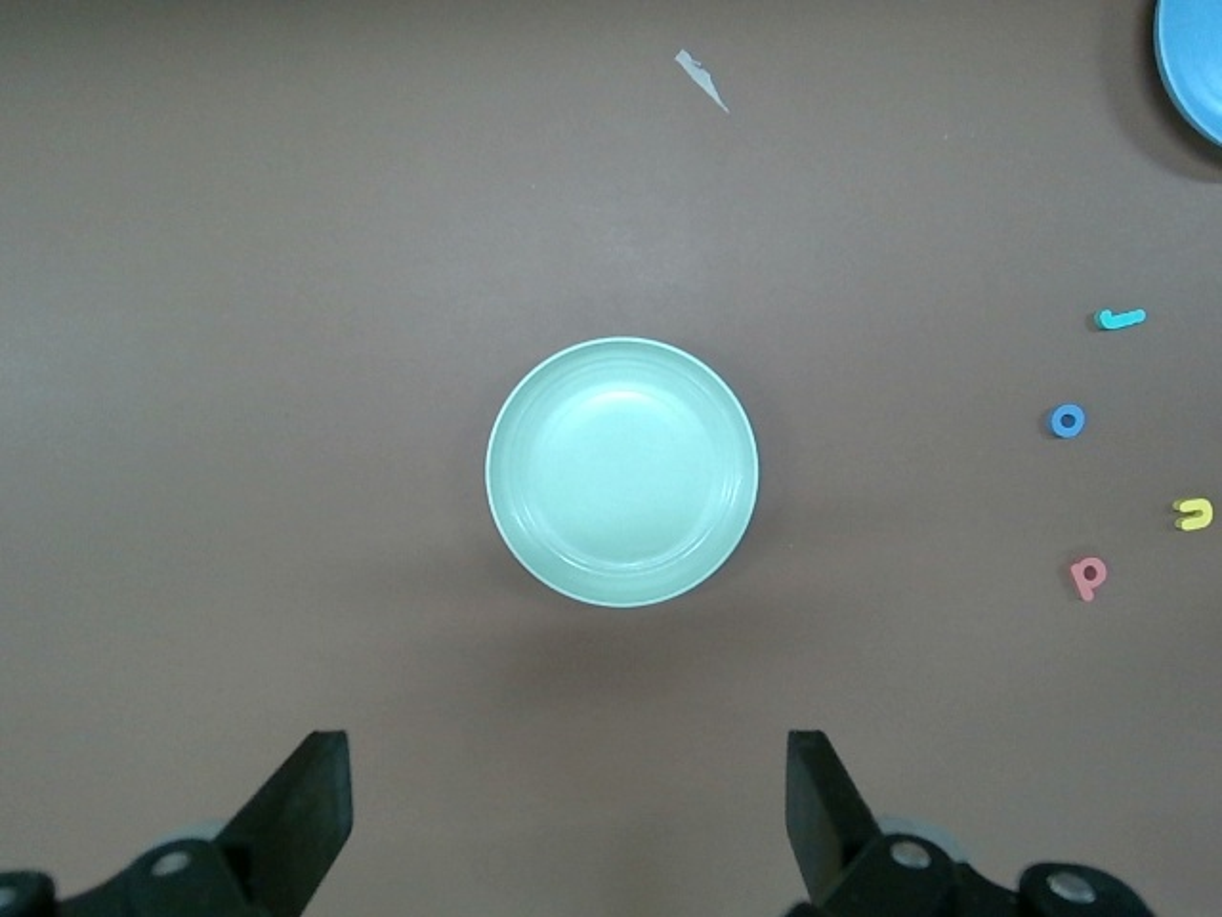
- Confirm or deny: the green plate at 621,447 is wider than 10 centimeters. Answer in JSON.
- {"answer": true}
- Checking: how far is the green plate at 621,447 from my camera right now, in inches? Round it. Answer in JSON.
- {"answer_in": 22}
